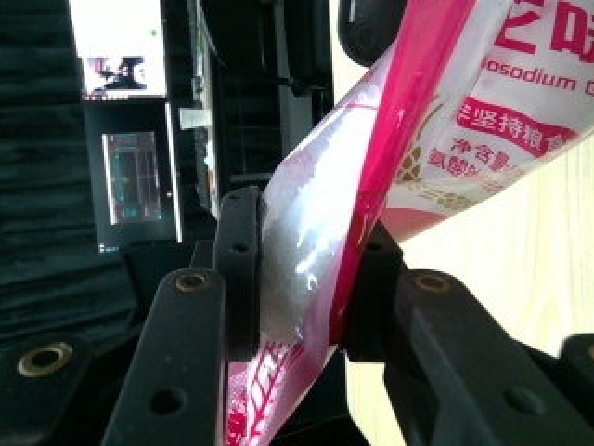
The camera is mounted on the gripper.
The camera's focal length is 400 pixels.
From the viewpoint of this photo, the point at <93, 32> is 1.62 meters away.
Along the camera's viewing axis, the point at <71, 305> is 2.13 meters out.
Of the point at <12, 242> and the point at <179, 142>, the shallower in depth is the point at <179, 142>.
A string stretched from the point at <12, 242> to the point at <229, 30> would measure 1.77 meters.
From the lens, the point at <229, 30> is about 1.07 meters away.
